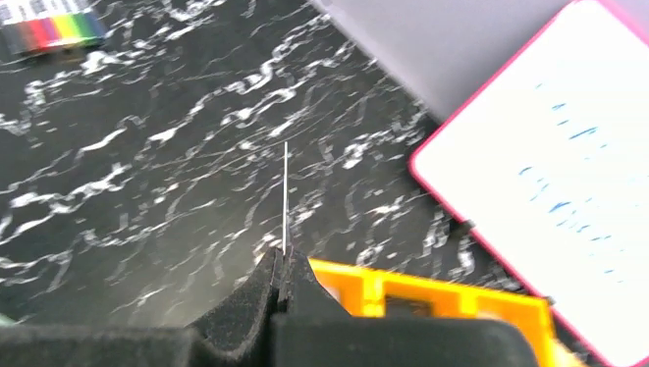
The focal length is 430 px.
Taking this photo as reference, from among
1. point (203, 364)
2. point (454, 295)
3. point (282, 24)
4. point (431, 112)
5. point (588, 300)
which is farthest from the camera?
point (431, 112)

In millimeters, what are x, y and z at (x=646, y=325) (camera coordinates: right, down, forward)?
(426, 188, 567)

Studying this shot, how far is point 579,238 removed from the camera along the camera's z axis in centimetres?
57.2

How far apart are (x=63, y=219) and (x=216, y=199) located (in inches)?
6.30

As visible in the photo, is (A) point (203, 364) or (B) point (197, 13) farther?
(B) point (197, 13)

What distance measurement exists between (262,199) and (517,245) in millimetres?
355

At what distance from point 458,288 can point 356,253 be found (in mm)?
128

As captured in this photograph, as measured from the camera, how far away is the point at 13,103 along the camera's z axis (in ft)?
1.480

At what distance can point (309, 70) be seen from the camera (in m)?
0.644

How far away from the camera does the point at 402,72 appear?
27.93 inches

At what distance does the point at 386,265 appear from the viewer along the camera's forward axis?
54.9 cm

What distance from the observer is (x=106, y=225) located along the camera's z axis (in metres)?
0.435

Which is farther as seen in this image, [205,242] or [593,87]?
[593,87]

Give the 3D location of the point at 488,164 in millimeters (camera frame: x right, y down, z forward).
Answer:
(221, -25, 585)

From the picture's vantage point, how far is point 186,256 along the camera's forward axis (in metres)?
0.454

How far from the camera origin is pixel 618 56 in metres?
0.530

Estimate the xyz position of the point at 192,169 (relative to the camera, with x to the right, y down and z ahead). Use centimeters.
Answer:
(-15.7, -1.7, 50.1)

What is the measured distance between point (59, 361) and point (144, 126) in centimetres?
51.6

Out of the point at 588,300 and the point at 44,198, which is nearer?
the point at 44,198

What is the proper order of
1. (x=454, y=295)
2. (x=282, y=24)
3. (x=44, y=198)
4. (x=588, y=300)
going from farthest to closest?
(x=282, y=24)
(x=588, y=300)
(x=454, y=295)
(x=44, y=198)

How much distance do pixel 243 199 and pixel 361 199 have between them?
16.3 centimetres

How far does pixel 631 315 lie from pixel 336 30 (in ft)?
1.936

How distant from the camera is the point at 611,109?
0.541 m
